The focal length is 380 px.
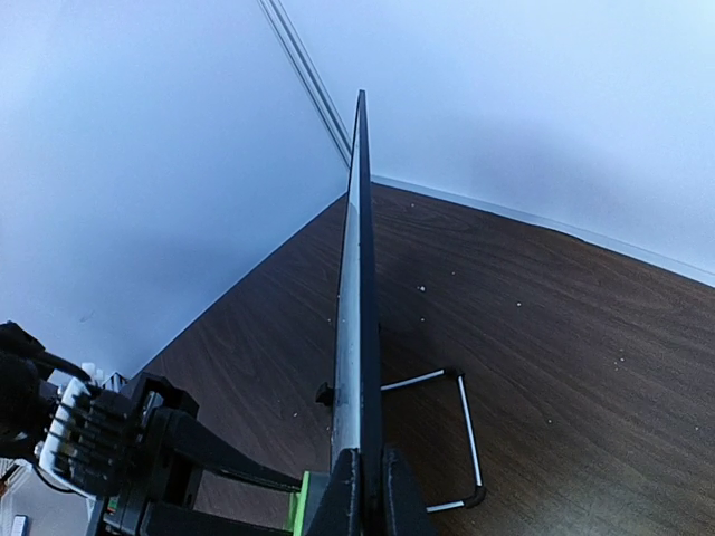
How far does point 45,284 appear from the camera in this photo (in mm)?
542

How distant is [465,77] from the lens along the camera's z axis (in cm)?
45.7

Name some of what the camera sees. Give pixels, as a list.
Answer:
- wire stand [469,431]

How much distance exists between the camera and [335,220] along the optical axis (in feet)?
2.485

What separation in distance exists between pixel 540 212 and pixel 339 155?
1.654 feet

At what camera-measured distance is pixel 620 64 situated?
27.9cm

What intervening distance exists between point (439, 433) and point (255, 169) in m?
0.621

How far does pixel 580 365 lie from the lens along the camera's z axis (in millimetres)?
336

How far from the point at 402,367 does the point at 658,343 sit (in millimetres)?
294

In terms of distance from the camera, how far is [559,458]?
0.922ft

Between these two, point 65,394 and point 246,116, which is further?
point 246,116

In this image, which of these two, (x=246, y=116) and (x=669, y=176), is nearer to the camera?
(x=669, y=176)

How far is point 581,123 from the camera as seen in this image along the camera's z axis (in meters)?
0.367

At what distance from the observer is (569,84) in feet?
1.132

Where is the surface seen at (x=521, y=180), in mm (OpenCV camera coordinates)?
(229, -124, 507)

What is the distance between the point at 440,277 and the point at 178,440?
418mm

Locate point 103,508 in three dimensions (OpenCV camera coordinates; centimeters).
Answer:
(-12.2, 11.4, 12.3)

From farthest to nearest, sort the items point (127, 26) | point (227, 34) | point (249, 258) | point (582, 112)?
1. point (249, 258)
2. point (227, 34)
3. point (127, 26)
4. point (582, 112)
